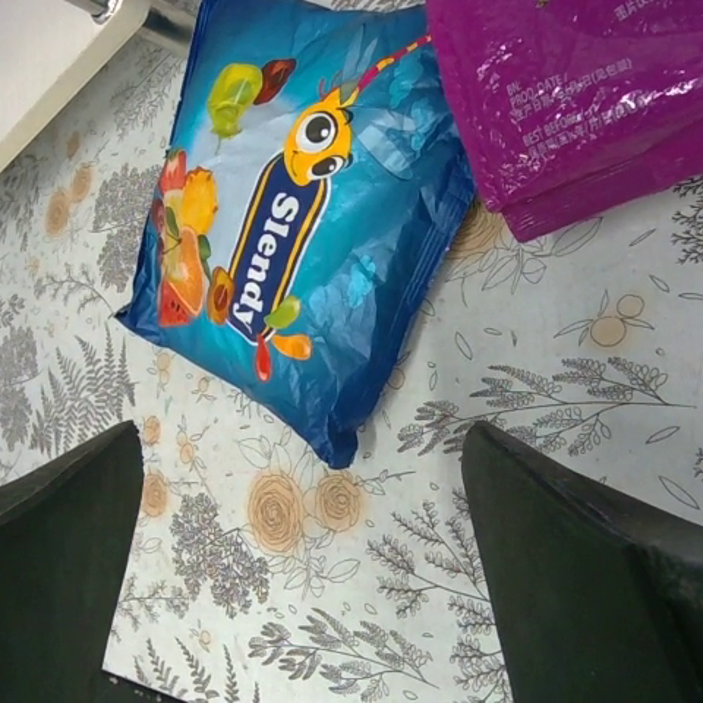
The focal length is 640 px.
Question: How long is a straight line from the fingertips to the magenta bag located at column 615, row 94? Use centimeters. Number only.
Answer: 12.0

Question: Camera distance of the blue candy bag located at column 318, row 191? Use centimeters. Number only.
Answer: 26.4

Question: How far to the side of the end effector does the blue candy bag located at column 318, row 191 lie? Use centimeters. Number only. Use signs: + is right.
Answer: 0.6

